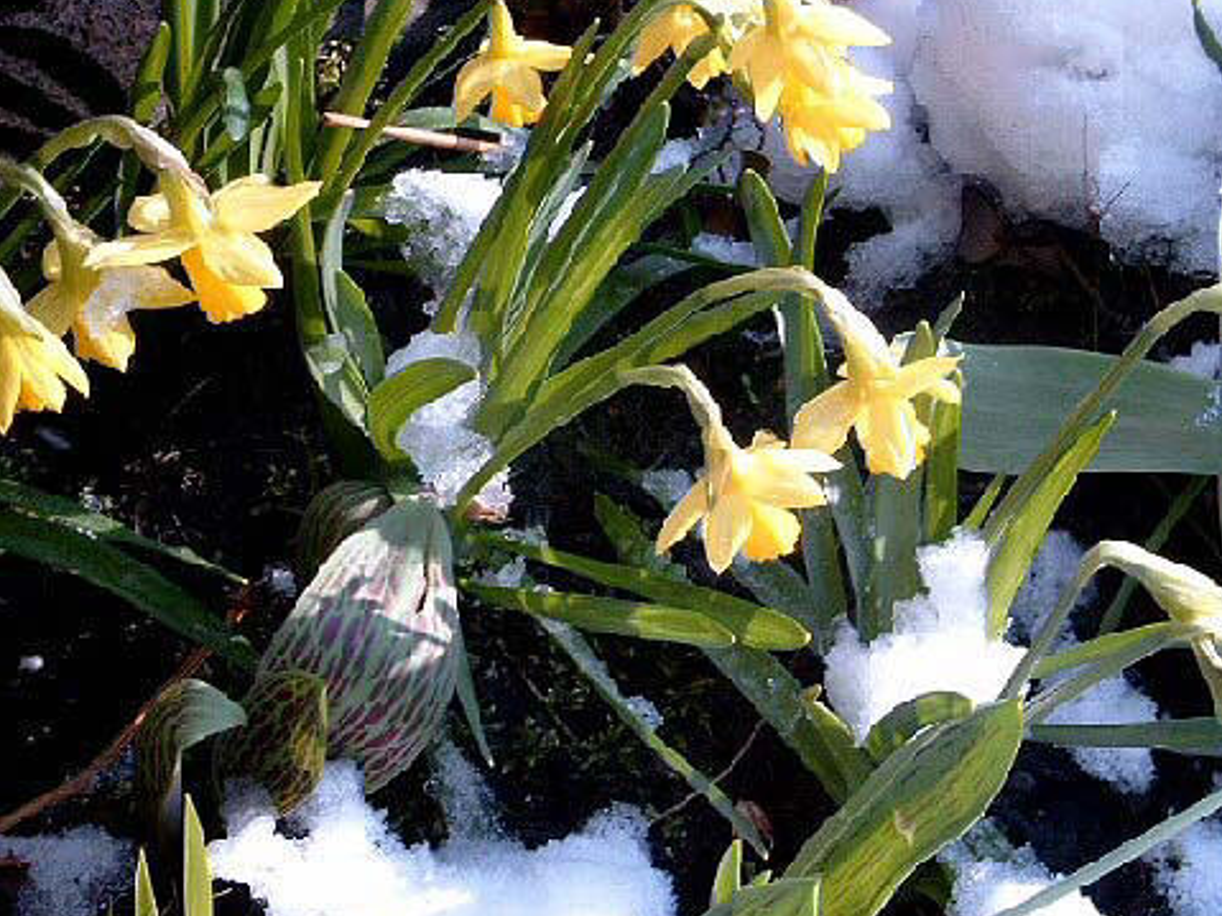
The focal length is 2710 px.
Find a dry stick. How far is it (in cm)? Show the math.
Position in the image: (417, 136)
Edges: (322, 118), (501, 149)
Span in pixels = √((501 - 322)² + (149 - 118)²) = 182 px
Physical span ≈ 6.0 cm
Depth = focal length × physical span / span in pixels = 2710 × 6.0 / 182 = 89.3 cm
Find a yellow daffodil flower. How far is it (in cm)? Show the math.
Position in the image: (210, 238)
Edges: (90, 251), (320, 190)
Span in pixels = √((320 - 90)² + (251 - 190)²) = 238 px
Physical span ≈ 6.0 cm
Depth = focal length × physical span / span in pixels = 2710 × 6.0 / 238 = 68.3 cm
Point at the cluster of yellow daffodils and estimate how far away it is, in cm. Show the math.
Position in the image: (817, 432)
Edges: (656, 544), (955, 355)
Span in pixels = √((955 - 656)² + (544 - 355)²) = 354 px
Physical span ≈ 9.0 cm
Depth = focal length × physical span / span in pixels = 2710 × 9.0 / 354 = 68.9 cm
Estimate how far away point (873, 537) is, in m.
0.806
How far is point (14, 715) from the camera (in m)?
0.825
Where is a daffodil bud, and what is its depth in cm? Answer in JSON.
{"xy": [1174, 588], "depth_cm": 68.2}
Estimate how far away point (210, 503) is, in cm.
87.8
